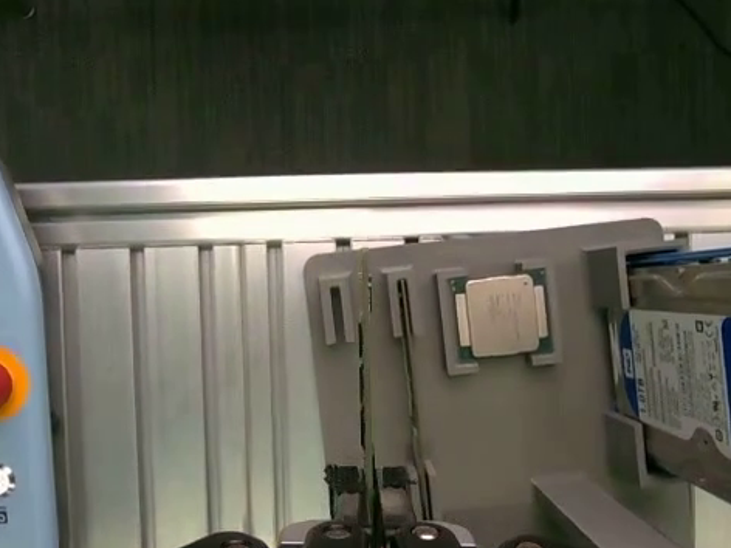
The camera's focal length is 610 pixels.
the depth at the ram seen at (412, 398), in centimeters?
34.3
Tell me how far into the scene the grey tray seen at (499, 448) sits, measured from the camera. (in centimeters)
34.8
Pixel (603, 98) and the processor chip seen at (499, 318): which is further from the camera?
pixel (603, 98)
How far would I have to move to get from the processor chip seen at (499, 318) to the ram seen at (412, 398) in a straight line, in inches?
2.6
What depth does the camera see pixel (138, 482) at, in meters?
0.342
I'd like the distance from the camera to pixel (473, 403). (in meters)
0.348
